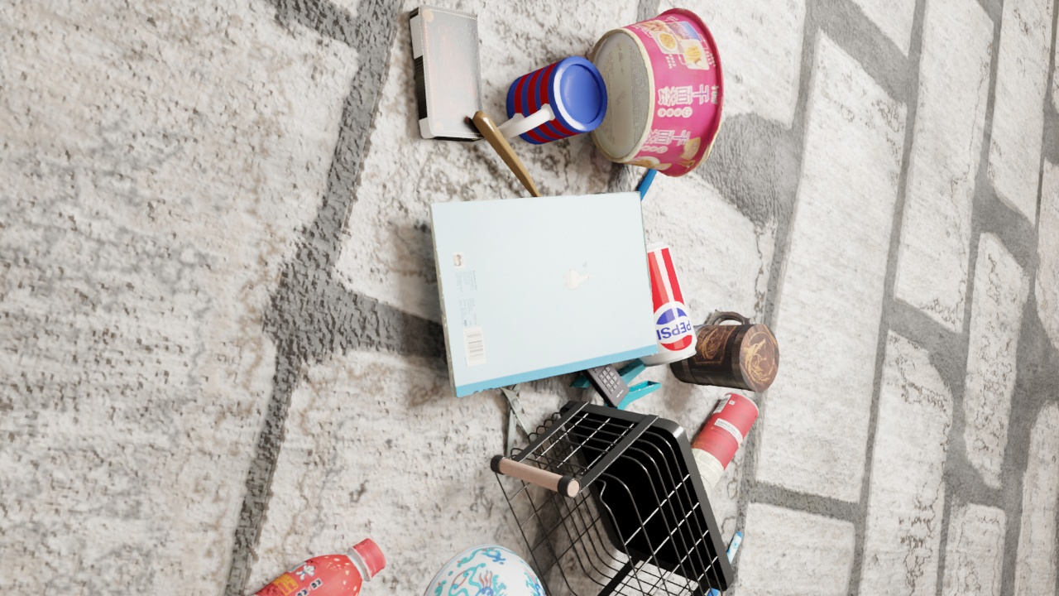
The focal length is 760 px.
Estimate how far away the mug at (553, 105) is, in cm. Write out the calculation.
Edge pixels: (506, 99), (607, 99)
Real size: about 10.4 cm
Apparent size = 607 - 506 = 101 px
Distance from the camera = focal length * real size / apparent size = 760 * 10.4 / 101 = 78.3 cm
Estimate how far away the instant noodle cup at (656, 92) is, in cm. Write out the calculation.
Edge pixels: (672, 8), (672, 177)
Real size: about 18.1 cm
Apparent size = 177 - 8 = 169 px
Distance from the camera = focal length * real size / apparent size = 760 * 18.1 / 169 = 81.4 cm
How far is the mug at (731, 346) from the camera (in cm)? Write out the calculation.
Edge pixels: (669, 364), (778, 364)
Real size: about 13.4 cm
Apparent size = 778 - 669 = 109 px
Distance from the camera = focal length * real size / apparent size = 760 * 13.4 / 109 = 93.4 cm
